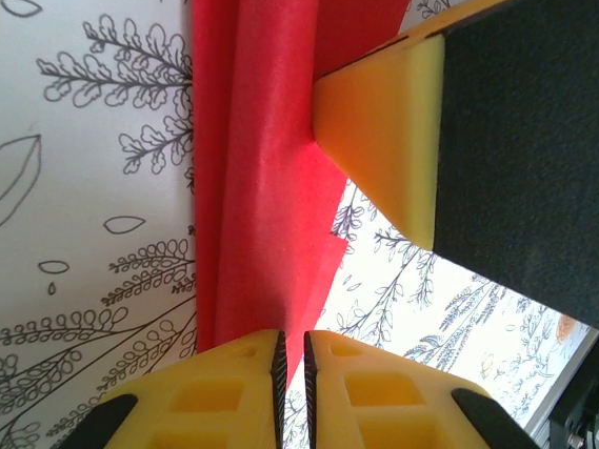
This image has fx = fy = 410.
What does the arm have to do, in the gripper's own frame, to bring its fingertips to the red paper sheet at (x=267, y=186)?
0.006 m left; 0.037 m up; 0.008 m forward
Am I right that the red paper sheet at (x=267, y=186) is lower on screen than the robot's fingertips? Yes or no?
no
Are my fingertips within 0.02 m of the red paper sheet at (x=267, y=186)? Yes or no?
no
